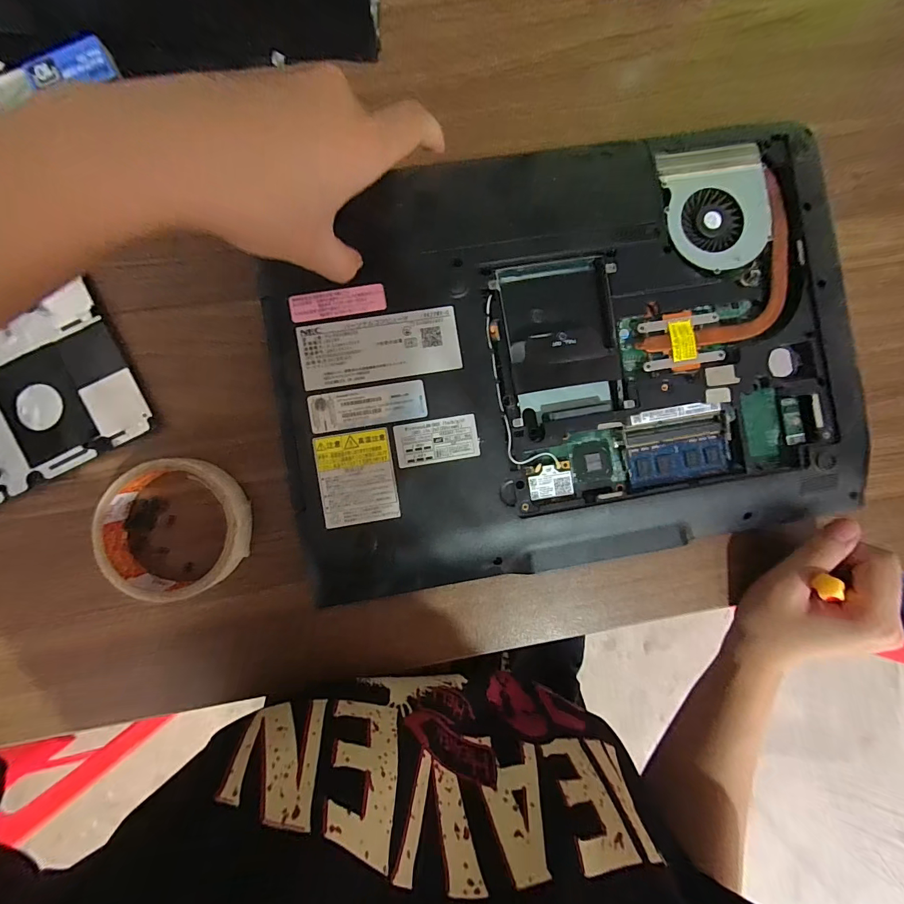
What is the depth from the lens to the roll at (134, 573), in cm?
25.8
